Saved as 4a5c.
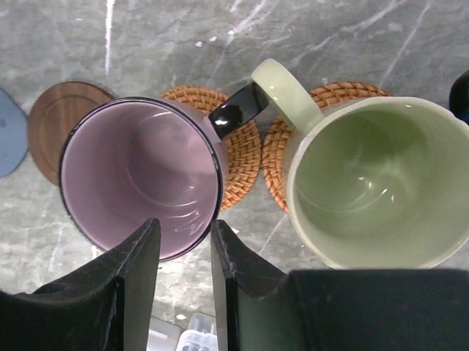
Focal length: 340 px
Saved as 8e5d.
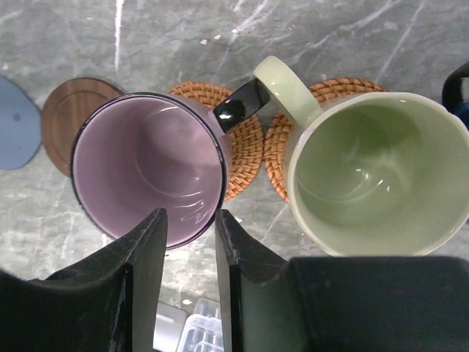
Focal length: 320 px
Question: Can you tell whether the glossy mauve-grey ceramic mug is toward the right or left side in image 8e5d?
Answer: left

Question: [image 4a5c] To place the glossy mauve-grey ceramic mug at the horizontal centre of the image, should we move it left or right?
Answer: right

